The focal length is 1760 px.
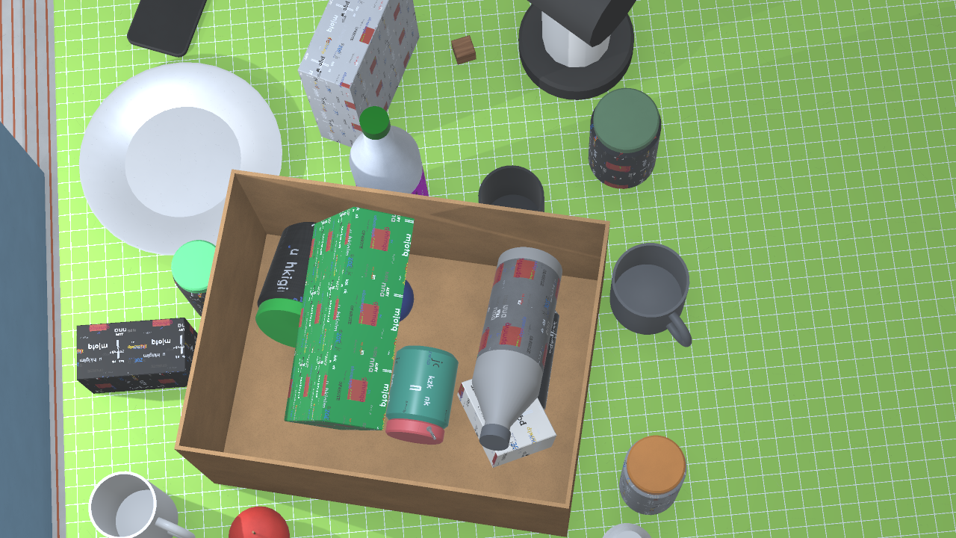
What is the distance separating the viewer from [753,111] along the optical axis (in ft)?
6.809

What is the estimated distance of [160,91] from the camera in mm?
2100

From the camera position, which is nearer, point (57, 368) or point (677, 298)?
point (677, 298)

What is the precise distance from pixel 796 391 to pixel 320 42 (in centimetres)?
65.8

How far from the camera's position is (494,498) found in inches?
68.93

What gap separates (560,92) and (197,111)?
1.420 ft

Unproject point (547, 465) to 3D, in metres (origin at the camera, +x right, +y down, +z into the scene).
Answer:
(0.077, 0.219, 1.967)

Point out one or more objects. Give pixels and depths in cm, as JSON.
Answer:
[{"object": "bottle", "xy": [514, 340], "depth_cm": 178.4}, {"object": "jar", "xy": [420, 394], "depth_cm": 192.3}]

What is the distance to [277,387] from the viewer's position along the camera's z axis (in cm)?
200.4

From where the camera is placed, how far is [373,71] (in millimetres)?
1954

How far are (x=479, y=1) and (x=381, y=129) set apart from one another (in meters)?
0.418

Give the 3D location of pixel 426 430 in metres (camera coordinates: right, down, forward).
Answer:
(-0.056, 0.176, 1.919)

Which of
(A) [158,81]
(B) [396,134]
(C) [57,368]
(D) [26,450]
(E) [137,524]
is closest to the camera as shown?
(B) [396,134]

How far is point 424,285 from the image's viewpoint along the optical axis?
2030 mm

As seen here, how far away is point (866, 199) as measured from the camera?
2.040 metres

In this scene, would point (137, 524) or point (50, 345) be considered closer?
point (137, 524)

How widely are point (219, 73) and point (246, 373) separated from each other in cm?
36.6

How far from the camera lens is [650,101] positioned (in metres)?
1.941
